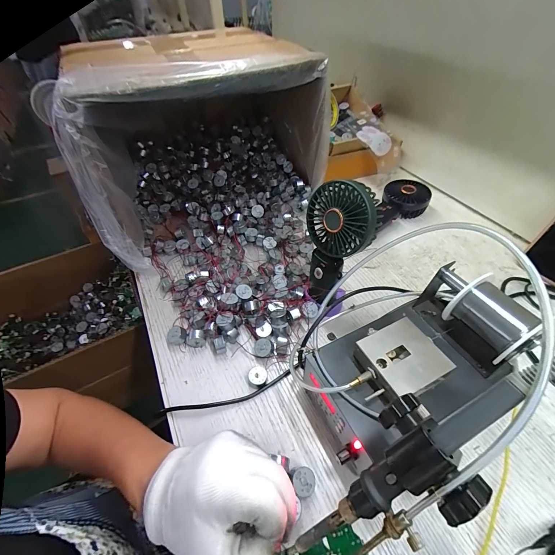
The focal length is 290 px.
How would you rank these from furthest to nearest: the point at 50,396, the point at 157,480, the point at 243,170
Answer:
the point at 243,170 → the point at 50,396 → the point at 157,480

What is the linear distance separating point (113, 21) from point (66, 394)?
105.6 cm

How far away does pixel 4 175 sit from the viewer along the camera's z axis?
1596mm

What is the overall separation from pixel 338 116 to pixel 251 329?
1.820 ft

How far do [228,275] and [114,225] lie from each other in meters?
0.177

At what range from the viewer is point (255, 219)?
52.6 centimetres

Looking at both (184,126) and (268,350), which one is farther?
(184,126)

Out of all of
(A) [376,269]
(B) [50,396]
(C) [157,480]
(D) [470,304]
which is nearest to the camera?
(C) [157,480]

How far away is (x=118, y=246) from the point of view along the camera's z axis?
43.3 centimetres

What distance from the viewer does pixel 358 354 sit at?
0.287 metres

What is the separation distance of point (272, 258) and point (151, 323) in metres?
0.207

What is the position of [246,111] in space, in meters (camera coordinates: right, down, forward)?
(-0.063, -0.338, 0.583)

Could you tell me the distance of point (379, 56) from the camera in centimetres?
66.0

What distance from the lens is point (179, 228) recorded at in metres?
0.508

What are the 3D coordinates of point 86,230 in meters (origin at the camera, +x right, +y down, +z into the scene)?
(-0.808, -0.199, 1.215)

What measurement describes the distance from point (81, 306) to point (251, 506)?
599 millimetres

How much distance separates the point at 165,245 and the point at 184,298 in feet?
0.384

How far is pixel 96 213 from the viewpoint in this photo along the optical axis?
1.316 ft

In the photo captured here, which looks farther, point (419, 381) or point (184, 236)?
point (184, 236)

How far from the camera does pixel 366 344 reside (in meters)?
0.279

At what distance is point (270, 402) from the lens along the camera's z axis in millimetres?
335

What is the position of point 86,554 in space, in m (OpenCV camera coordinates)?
(-0.137, 0.199, 0.206)

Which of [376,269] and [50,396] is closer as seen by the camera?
[50,396]
